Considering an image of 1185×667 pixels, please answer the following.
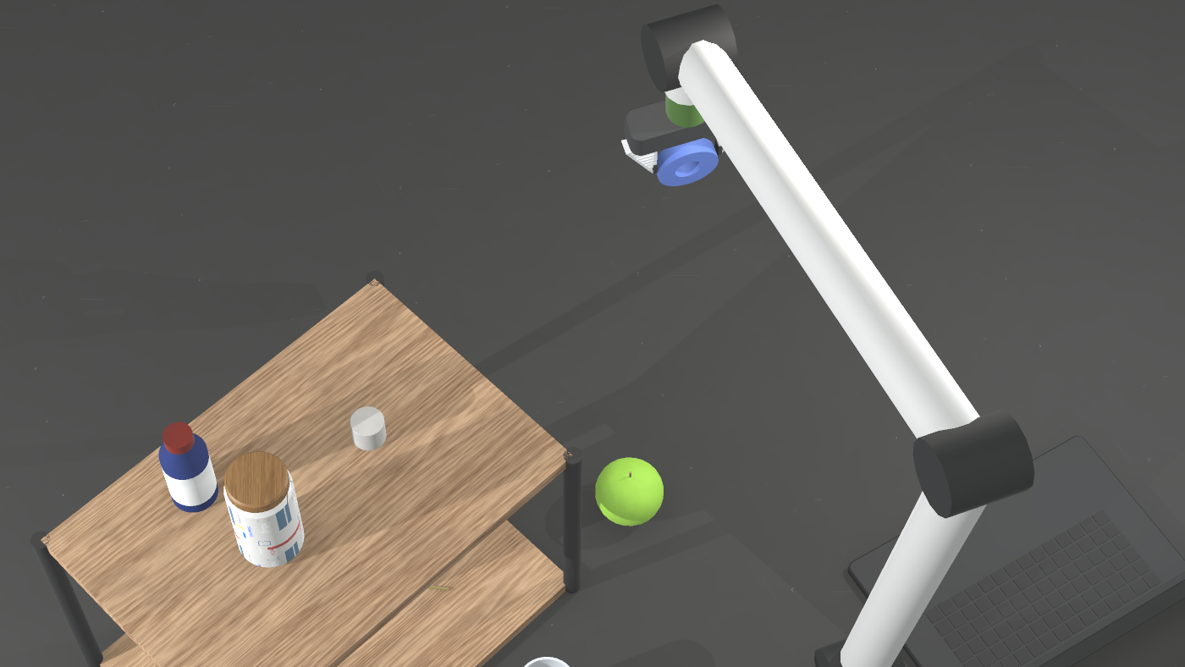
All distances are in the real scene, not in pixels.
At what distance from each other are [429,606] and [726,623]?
13.68 inches

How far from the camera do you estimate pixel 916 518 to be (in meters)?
1.979

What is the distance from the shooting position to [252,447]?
229.3 cm

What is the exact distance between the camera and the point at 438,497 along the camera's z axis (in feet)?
7.429

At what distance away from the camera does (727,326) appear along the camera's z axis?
275.8 cm

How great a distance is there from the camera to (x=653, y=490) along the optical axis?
2558 millimetres

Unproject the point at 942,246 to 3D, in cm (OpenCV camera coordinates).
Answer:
(45.6, -11.3, 282.7)

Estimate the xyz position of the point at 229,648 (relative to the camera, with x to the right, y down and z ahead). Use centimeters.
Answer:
(-36.3, 31.5, 217.1)

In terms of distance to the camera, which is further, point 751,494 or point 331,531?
point 751,494

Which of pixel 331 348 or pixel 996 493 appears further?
pixel 331 348

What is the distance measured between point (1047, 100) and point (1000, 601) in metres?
0.768

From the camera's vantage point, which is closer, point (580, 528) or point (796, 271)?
point (580, 528)

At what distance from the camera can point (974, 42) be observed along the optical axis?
118.49 inches

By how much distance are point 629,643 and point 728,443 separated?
295 millimetres

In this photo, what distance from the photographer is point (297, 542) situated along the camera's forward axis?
2.206 metres

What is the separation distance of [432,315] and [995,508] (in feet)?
2.437

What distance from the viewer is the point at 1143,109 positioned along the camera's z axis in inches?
116.17
